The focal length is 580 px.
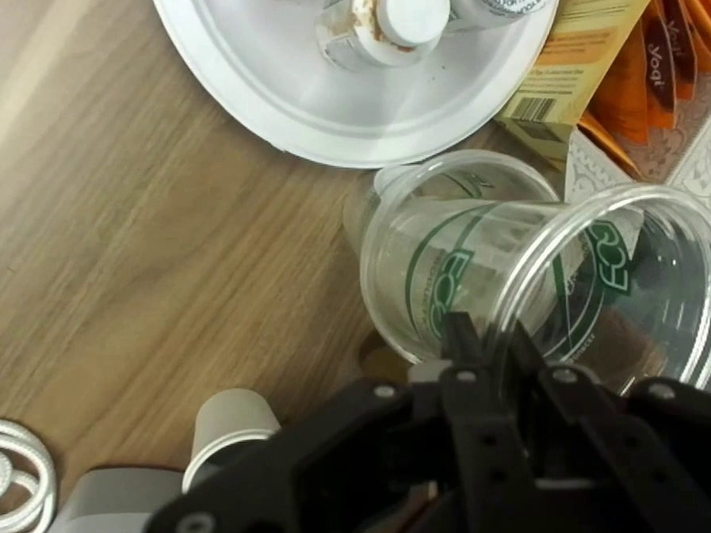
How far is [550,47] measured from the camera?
32.2 centimetres

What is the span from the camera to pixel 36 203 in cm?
29.6

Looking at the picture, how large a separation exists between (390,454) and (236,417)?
0.699 ft

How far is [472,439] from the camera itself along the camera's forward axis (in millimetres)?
96

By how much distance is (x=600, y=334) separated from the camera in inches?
8.09

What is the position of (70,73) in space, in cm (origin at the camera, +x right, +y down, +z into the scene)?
(-13.5, -9.2, 28.4)

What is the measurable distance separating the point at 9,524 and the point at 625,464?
1.125 ft

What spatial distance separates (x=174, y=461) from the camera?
358 mm

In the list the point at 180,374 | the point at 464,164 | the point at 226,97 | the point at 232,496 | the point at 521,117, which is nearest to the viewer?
the point at 232,496

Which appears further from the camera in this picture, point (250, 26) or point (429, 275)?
point (250, 26)

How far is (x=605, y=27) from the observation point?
286 mm

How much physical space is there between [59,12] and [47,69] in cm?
2.7

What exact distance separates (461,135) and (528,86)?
0.04 m

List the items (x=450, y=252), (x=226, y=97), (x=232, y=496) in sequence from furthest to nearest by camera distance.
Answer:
(x=226, y=97) → (x=450, y=252) → (x=232, y=496)

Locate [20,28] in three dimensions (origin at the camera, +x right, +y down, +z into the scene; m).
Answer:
(-0.153, -0.109, 0.274)

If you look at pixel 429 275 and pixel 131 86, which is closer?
pixel 429 275

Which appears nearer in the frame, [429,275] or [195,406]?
[429,275]

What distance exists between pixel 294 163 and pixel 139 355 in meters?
0.14

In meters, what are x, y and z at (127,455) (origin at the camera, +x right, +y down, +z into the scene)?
(-0.135, 0.112, 0.348)

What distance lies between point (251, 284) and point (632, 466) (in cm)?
27.1

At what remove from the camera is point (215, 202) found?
320 millimetres

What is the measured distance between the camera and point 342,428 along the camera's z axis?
10.6cm

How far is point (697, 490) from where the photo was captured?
84 millimetres
